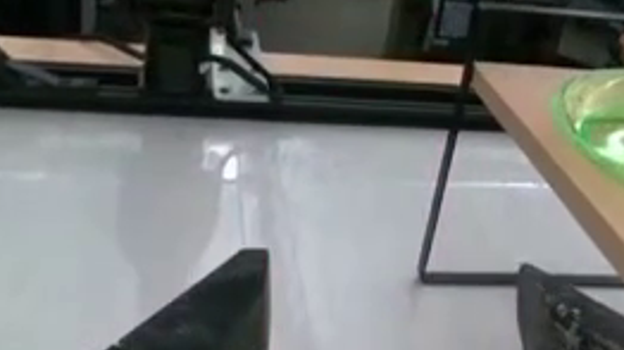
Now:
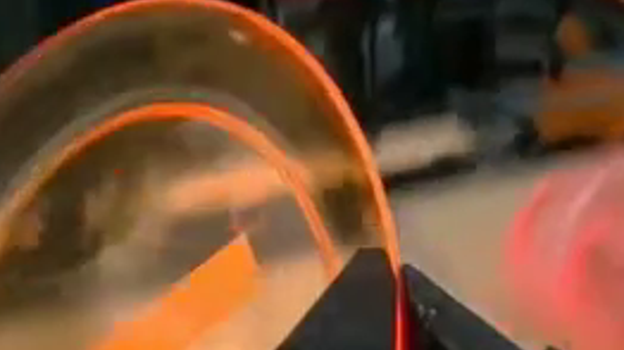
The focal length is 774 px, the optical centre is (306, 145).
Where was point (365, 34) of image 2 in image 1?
out of view
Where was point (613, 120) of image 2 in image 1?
out of view
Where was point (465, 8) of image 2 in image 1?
out of view
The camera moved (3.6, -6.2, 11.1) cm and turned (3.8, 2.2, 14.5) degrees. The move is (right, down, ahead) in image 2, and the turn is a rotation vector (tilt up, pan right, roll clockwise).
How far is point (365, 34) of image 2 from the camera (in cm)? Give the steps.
Same point in image 1: out of view, so can't triangulate
Estimated depth ≈ 274.8 cm
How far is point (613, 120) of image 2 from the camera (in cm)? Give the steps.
Same point in image 1: out of view, so can't triangulate
Estimated depth ≈ 221.6 cm
